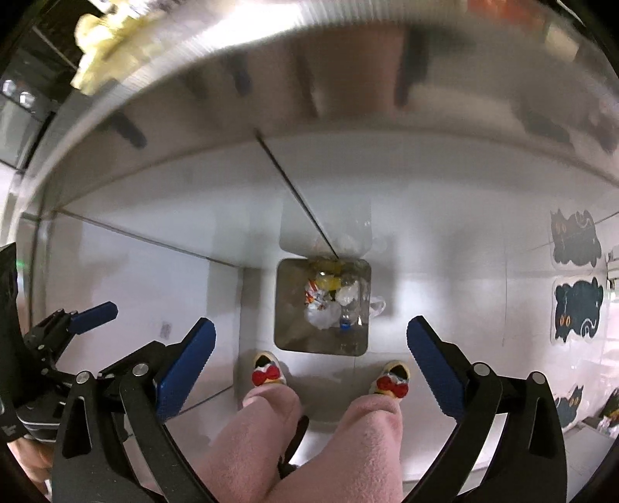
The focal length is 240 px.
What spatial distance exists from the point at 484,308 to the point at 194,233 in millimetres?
910

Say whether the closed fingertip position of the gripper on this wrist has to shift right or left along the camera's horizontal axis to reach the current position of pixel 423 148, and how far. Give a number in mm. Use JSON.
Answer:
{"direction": "right", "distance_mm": 65}

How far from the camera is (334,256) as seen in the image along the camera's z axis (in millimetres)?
498

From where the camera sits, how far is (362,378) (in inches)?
29.48

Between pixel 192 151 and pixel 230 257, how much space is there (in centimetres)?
51.6

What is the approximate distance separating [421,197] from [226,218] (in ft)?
0.71

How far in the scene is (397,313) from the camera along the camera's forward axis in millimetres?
753

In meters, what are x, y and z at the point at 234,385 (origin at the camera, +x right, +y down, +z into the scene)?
(-0.303, 0.537, 0.835)

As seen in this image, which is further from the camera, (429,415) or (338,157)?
(429,415)

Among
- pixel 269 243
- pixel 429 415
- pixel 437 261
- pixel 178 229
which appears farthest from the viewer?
pixel 429 415

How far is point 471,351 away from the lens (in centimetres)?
65.7

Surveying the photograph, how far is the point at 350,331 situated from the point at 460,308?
0.50m

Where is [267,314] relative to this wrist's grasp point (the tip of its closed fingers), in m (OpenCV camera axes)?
(-0.153, 0.189, 0.726)

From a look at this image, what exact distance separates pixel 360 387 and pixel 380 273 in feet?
1.37

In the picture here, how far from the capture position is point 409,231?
279 mm

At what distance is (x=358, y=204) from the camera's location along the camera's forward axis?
21.0 cm

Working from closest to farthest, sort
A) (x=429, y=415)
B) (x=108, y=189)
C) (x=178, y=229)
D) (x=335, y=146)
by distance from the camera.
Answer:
(x=335, y=146)
(x=108, y=189)
(x=178, y=229)
(x=429, y=415)

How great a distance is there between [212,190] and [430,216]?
21.1cm

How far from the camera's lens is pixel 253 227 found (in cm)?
31.4

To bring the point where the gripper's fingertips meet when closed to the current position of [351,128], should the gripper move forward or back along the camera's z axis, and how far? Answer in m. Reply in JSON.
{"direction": "back", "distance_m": 0.020}

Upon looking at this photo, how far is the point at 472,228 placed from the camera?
23.8cm

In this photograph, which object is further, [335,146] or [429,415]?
[429,415]

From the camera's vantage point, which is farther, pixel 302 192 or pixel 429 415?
pixel 429 415

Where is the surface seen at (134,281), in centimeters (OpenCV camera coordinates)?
(-35.3, 5.5, 38.6)

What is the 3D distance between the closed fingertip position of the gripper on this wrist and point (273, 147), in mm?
103

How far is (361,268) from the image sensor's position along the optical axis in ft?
1.59

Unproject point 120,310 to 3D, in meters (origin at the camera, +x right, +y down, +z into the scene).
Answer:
(-0.363, 0.108, 0.344)
